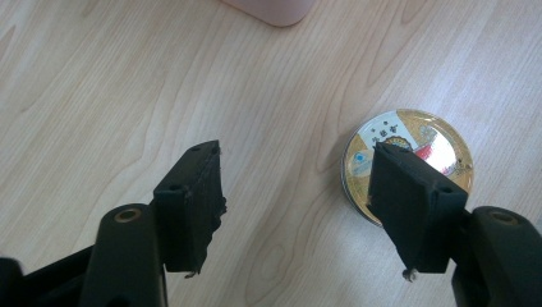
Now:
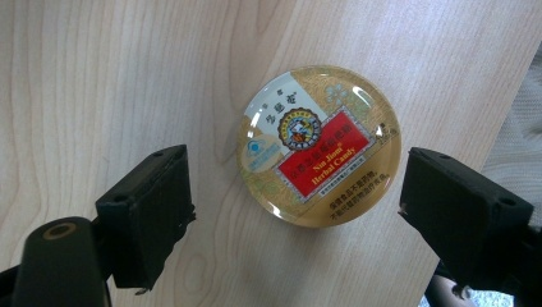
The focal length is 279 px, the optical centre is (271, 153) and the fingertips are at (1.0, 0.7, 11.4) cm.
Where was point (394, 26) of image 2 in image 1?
[468, 99]
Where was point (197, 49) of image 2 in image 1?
[321, 87]
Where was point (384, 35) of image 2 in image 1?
[460, 104]
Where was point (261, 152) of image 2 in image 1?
[364, 162]
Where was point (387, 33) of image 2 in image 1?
[463, 103]
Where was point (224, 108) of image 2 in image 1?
[331, 131]
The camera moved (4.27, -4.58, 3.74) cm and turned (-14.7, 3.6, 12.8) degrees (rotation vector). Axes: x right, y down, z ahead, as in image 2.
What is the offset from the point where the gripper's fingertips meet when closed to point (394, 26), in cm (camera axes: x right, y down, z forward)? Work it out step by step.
Same point in image 1: (468, 99)
Lens distortion: small
Corrected for the turn = (468, 99) rotated by (14.7, -3.6, -12.8) degrees = (436, -22)
Shift in y = -22 - 26 = -48 px
Pixels from centre = -22 - 153 = -175 px
Depth = (focal length * move down - pixels from centre * move ahead) / shift = (279 * (-4.58) - (-175) * 3.74) / (-48) = (-1277.82 - (-654.5)) / (-48) = -623.32 / (-48) = 13.0 cm
Right of the camera = (x - centre x) * depth / focal length = (394 - 271) * 13.0 / 279 = 5.7 cm
Down from the camera = (y - centre y) * depth / focal length = (26 - 153) * 13.0 / 279 = -5.9 cm
From the fingertips = (right, down, depth) - fingertips = (5.7, -5.9, 13.0) - (1.0, 0.7, 11.4) = (4.7, -6.6, 1.6) cm
Would closing now pinch that exact spot? no
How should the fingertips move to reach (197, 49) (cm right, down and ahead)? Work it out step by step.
Same point in image 1: (321, 87)
Lens distortion: small
Corrected for the turn = (321, 87) rotated by (14.7, -3.6, -12.8) degrees = (282, -3)
Shift in x = 282 - 197 = 85 px
Pixels from centre = 282 - 271 = 11 px
Depth = (focal length * move right - pixels from centre * move ahead) / shift = (279 * 4.27 - 11 * 3.74) / 85 = (1191.33 - 41.14) / 85 = 1150.19 / 85 = 13.5 cm
Right of the camera = (x - centre x) * depth / focal length = (197 - 271) * 13.5 / 279 = -3.6 cm
Down from the camera = (y - centre y) * depth / focal length = (49 - 153) * 13.5 / 279 = -5.0 cm
From the fingertips = (right, down, depth) - fingertips = (-3.6, -5.0, 13.5) - (1.0, 0.7, 11.4) = (-4.6, -5.7, 2.1) cm
Would closing now pinch that exact spot? no
